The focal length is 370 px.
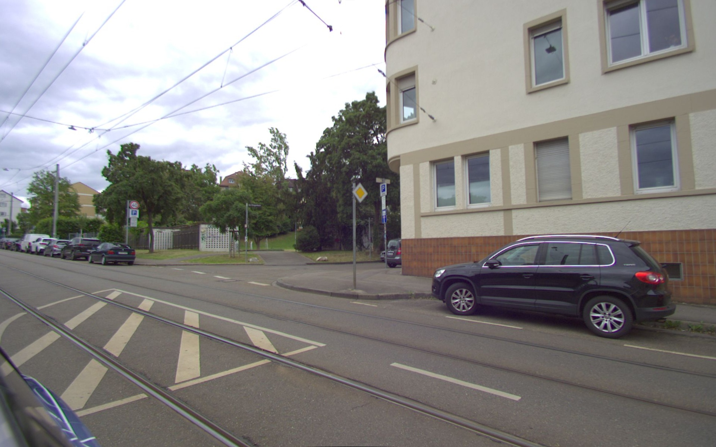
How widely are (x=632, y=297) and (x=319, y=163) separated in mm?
30999

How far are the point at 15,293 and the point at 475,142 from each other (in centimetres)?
1360

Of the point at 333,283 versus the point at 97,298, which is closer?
the point at 97,298

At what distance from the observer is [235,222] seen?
2682 cm

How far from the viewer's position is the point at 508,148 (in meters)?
11.0

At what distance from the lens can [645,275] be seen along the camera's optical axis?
19.3 ft

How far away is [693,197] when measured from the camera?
8.36 meters

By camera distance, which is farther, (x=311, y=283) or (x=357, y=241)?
(x=357, y=241)

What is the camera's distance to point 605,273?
243 inches

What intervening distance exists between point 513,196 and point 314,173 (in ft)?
78.3

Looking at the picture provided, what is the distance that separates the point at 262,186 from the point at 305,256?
60.4 ft

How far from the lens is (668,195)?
28.3ft

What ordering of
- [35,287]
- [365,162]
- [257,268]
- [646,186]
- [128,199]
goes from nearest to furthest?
[646,186]
[35,287]
[257,268]
[365,162]
[128,199]

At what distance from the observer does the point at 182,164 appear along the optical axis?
111 ft

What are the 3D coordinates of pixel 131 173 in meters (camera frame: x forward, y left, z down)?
(29.58, 17.54, -3.76)

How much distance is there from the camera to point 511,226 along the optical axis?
10.9 meters

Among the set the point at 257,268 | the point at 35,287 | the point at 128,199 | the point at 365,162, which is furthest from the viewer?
the point at 128,199

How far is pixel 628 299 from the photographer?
20.0 ft

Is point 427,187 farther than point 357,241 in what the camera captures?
No

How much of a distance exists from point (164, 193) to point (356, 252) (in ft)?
56.2

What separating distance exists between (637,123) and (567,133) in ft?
4.97

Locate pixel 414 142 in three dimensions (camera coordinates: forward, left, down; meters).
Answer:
(13.21, -2.20, -2.74)

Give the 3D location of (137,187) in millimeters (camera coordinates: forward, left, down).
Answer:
(29145, 16860, -2623)
